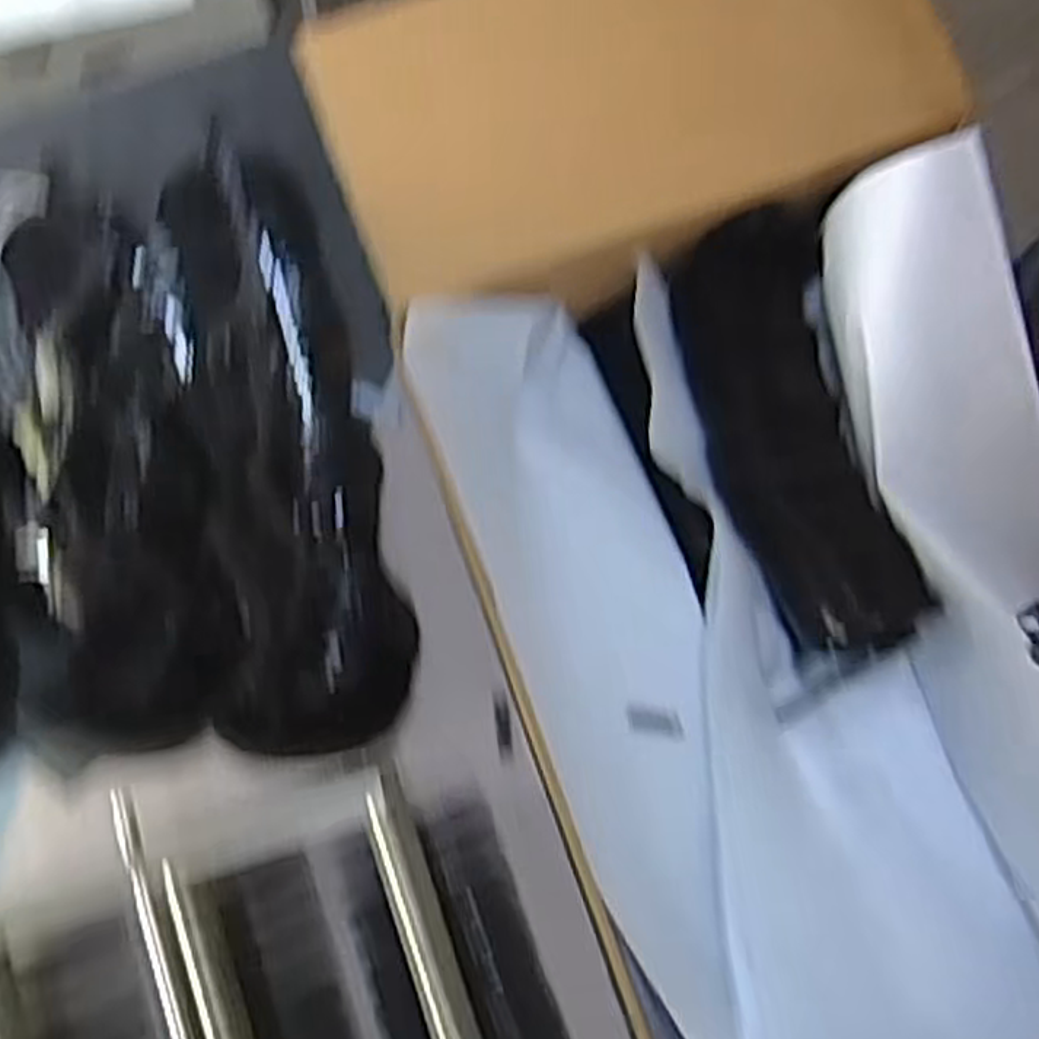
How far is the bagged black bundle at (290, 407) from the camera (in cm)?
43.6
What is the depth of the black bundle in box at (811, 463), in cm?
50.6
